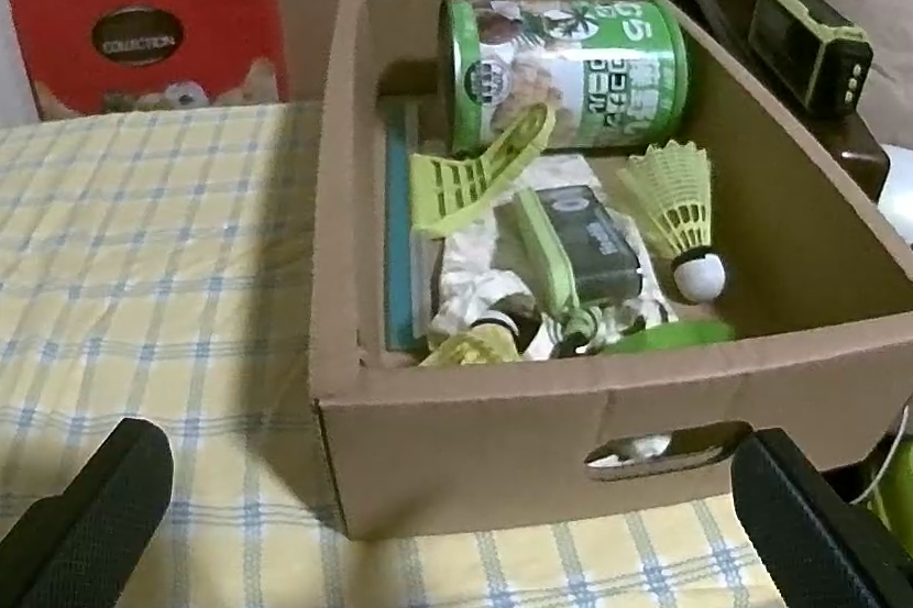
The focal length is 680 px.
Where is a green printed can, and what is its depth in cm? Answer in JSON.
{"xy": [570, 73], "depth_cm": 38.7}
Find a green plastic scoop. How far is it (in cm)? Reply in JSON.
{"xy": [471, 177], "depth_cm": 40.7}
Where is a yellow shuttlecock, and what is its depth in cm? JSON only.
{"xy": [680, 205], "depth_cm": 34.5}
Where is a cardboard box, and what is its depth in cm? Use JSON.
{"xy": [471, 446], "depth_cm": 20.0}
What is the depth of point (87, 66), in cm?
71.6
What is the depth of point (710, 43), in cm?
39.9
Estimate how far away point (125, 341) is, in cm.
31.3
